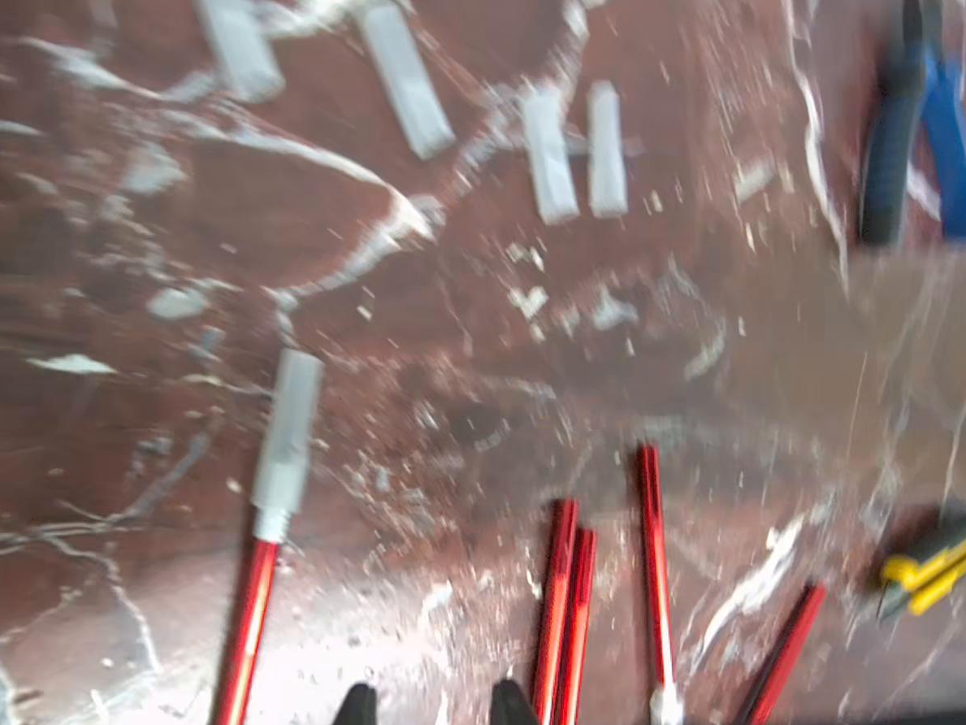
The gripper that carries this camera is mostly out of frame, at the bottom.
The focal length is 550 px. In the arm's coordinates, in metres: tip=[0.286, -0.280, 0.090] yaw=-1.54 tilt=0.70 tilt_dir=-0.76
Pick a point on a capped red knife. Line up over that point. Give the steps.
Capped red knife: at (245, 651)
Spot straight below the gripper: (302, 582)
Gap right in the image ≈ -0.015 m
Gap up in the image ≈ -0.015 m
Image right, in the arm's axes = (cos(yaw), sin(yaw)) = (cos(-1.54), sin(-1.54)) = (0.031, -1.000)
Image up, in the arm's axes = (-sin(yaw), cos(yaw)) = (1.000, 0.031)
Move = gap right × image right + gap up × image up = -0.015 × (0.031, -1.000) + (-0.015) × (1.000, 0.031) = (-0.015, 0.015) m
Goal = tip + move = (0.286, -0.280) + (-0.015, 0.015) = (0.271, -0.265) m
Length of the move = √((-0.015)² + 0.015²) = 0.021 m
Lined up before moving (within 0.02 m)? 0.021 ≥ 0.02, so no
